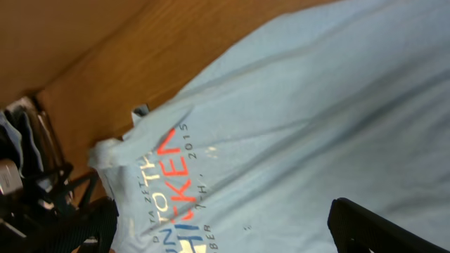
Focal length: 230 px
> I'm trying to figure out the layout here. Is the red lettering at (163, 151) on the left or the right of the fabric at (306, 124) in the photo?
left
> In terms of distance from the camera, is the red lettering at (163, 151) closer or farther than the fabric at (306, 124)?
farther
